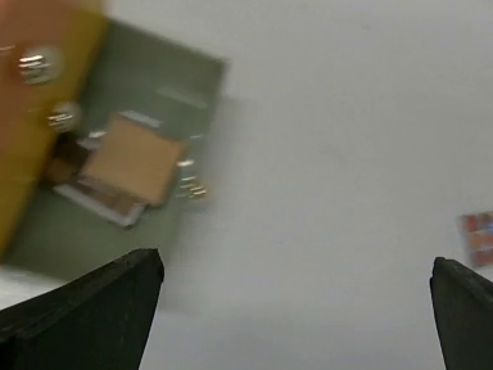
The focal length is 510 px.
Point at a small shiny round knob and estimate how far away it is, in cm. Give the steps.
Pixel: (40, 62)
Edge pixels: (41, 46), (41, 82)
Span in the image = 82 − 46 = 36 px
Actual span ≈ 2.0 cm
Distance from the camera = focal length × actual span ÷ span in the image = 510 × 2.0 ÷ 36 = 28.3 cm
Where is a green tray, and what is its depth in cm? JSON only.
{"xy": [147, 75], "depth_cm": 43.5}
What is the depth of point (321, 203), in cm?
53.6
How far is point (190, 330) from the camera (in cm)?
46.9
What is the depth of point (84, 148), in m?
0.436
